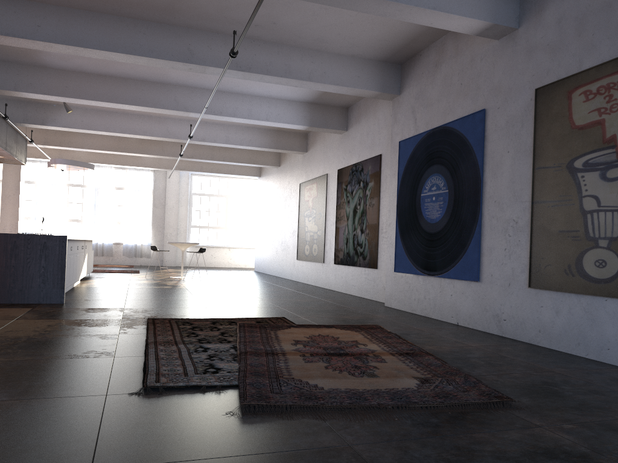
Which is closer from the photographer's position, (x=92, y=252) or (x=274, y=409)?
(x=274, y=409)

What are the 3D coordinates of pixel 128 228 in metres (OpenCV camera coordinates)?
(-7.81, -0.58, 20.58)

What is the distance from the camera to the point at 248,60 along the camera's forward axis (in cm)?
787

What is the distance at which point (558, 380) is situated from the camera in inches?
157

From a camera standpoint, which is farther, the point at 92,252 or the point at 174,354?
the point at 92,252

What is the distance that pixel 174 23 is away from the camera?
7416 mm

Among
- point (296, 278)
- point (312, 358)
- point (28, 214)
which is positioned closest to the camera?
point (312, 358)

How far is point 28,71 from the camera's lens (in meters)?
9.43

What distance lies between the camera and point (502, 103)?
245 inches

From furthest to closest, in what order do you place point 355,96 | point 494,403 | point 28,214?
point 28,214 → point 355,96 → point 494,403

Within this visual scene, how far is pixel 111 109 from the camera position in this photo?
40.7ft

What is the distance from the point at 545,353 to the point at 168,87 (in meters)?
8.36

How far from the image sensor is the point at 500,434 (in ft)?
8.89

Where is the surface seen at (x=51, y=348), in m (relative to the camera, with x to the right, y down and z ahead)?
(-2.33, 0.87, 4.44)

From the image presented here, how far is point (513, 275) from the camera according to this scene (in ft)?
19.4

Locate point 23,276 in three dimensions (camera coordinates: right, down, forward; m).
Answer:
(-4.25, 0.46, 7.37)

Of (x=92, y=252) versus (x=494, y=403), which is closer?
(x=494, y=403)

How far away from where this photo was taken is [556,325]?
528cm

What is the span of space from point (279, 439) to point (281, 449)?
121 millimetres

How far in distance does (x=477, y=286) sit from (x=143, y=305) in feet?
15.1

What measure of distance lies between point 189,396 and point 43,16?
6.13 metres

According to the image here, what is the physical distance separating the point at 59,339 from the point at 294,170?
11.0 meters

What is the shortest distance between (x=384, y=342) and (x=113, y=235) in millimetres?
17852
